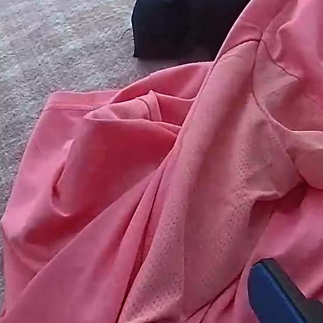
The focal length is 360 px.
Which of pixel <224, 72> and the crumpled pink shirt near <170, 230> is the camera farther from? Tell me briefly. Pixel <224, 72> is farther.
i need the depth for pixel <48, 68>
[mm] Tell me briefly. Estimated at 232 mm.
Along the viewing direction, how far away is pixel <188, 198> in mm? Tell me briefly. 132 mm.
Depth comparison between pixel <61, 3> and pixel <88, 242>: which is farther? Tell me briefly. Looks like pixel <61, 3>.
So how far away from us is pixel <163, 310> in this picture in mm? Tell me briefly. It's about 114 mm away.
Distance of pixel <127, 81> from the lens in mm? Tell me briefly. 223 mm or so.
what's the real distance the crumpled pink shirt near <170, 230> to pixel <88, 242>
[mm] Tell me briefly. Best guess: 30 mm.
